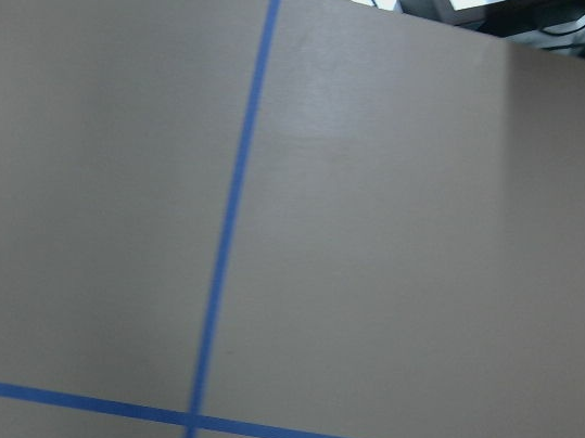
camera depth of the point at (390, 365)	420 millimetres.
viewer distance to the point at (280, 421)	404 millimetres.
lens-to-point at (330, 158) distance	437 millimetres.
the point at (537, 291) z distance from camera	441 millimetres.
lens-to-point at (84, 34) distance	423 millimetres.
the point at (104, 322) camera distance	396 millimetres.
